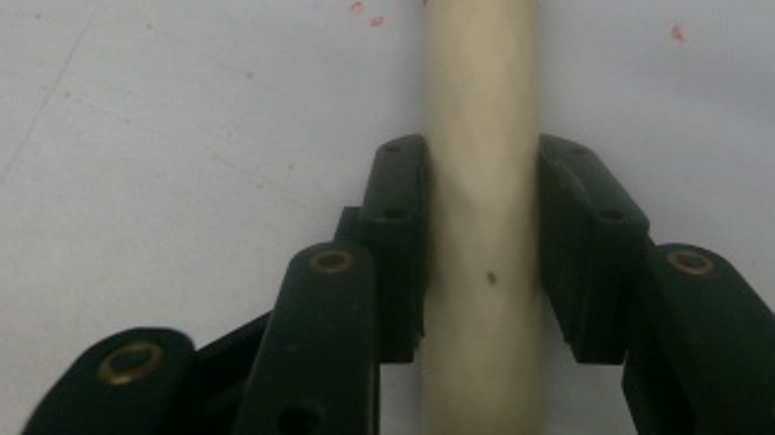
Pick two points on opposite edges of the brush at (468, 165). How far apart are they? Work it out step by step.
Actual size: about 1.8 cm
Edges: (432, 165), (535, 165)
Apparent size = 535 - 432 = 103 px
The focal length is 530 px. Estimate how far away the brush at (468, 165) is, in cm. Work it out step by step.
Distance = focal length * actual size / apparent size = 530 * 1.8 / 103 = 9.3 cm
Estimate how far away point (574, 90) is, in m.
0.120
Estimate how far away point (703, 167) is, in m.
0.115
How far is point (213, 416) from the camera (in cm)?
6.2
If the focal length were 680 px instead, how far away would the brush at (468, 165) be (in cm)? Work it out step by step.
Distance = focal length * actual size / apparent size = 680 * 1.8 / 103 = 11.9 cm
